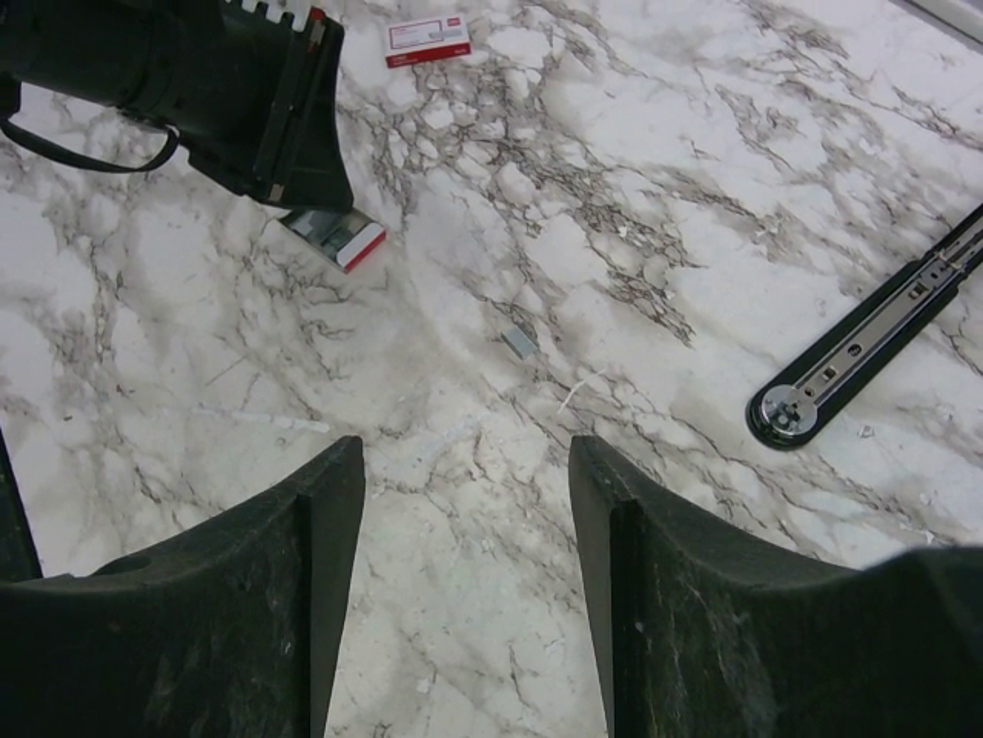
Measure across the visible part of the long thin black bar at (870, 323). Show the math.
Physical size: about 3.6 cm
Edges: (857, 307), (896, 354)
Apparent size = sqrt((896 - 857)^2 + (354 - 307)^2) = 61 px
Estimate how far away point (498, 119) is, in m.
0.45
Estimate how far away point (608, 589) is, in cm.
10.4
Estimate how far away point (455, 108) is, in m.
0.46
